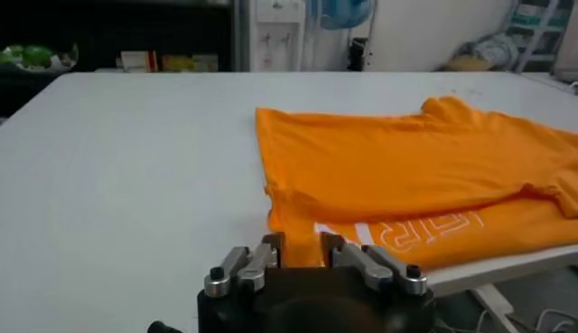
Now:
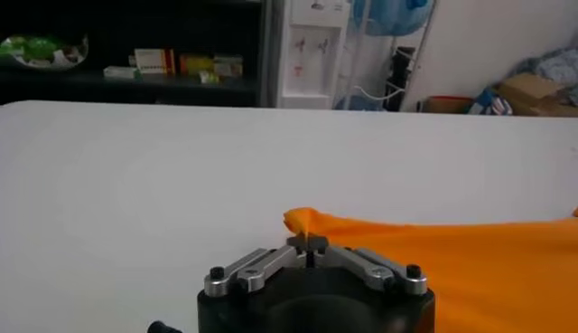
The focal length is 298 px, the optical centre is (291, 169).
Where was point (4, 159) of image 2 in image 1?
[80, 99]
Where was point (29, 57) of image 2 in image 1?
[27, 63]
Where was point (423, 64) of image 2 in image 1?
[374, 51]
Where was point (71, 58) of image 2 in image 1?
[65, 63]
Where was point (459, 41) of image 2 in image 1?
[405, 30]
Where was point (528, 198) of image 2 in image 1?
[396, 107]
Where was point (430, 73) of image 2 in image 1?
[384, 60]
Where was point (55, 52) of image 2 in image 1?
[51, 58]
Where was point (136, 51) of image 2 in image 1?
[122, 53]
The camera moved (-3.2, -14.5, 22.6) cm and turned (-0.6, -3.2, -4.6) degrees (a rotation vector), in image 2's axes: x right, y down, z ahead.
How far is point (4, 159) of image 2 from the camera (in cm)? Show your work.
In image 1: (80, 99)
Lens distortion: small
Without the rotation = (80, 99) rotated by (0.6, 3.2, 4.6) degrees = (110, 83)
Parallax in x = 110 - 4 = 106 px
Pixels from centre = 110 - 291 = -181 px
Depth = (focal length * move right - pixels from centre * move ahead) / parallax = (298 * (-3.2) - (-181) * 22.6) / 106 = (-953.6 - (-4090.6)) / 106 = 3137 / 106 = 29.6 cm
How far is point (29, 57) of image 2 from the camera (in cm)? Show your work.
In image 1: (27, 63)
Lens distortion: small
Without the rotation = (27, 63) rotated by (0.6, 3.2, 4.6) degrees = (63, 45)
Parallax in x = 63 - 29 = 34 px
Pixels from centre = 63 - 291 = -228 px
Depth = (focal length * move right - pixels from centre * move ahead) / parallax = (298 * (-3.2) - (-228) * 22.6) / 34 = (-953.6 - (-5152.8)) / 34 = 4199.2 / 34 = 123.5 cm
